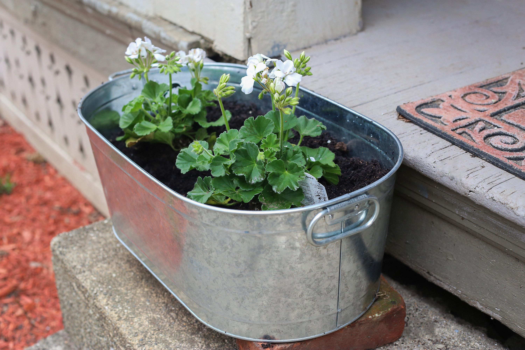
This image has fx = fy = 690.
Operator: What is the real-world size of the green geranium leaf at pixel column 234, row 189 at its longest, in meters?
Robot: About 0.072 meters
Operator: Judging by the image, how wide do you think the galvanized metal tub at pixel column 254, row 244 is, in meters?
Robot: About 0.375 meters
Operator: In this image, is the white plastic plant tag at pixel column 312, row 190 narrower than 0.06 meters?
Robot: Yes
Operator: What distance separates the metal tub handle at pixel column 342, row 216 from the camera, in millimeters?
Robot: About 947 millimeters
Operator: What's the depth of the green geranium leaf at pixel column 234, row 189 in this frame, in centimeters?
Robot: About 104.3 centimeters
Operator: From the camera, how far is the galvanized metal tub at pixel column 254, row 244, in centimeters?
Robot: About 95.2 centimeters
